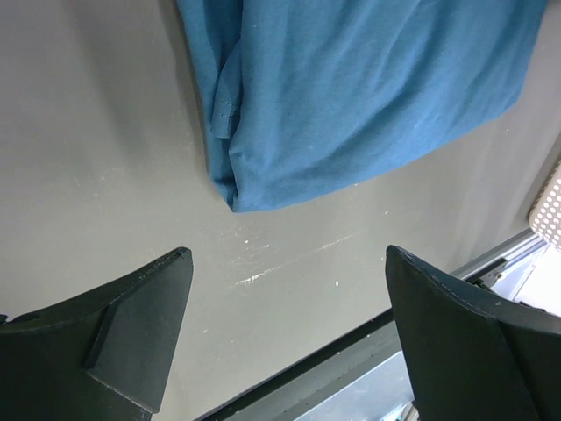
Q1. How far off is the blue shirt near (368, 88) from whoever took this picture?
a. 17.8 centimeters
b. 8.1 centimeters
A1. a

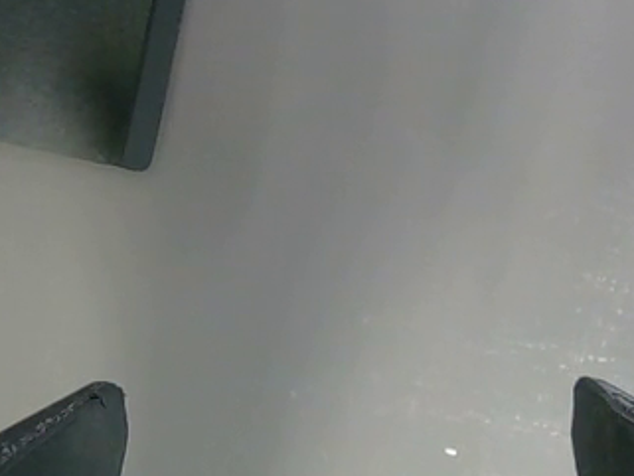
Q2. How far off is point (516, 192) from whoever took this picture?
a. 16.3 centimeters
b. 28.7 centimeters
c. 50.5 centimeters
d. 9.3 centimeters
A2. b

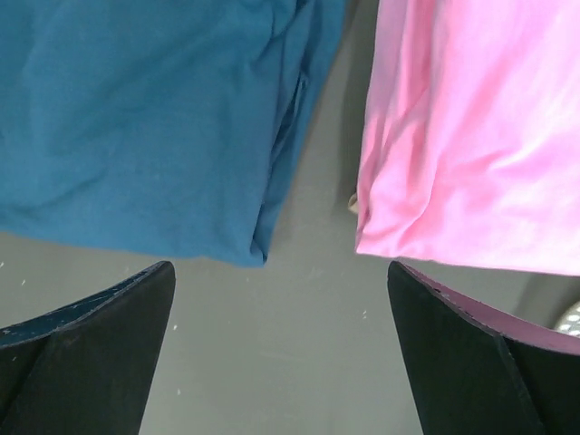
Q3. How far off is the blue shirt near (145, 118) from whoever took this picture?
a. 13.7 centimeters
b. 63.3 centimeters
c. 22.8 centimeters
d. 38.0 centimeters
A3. c

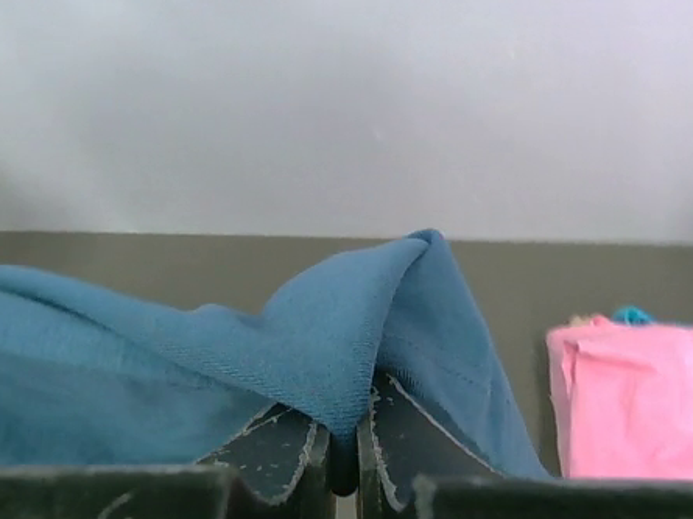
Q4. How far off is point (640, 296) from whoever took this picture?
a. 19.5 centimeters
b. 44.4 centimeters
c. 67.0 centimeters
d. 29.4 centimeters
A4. c

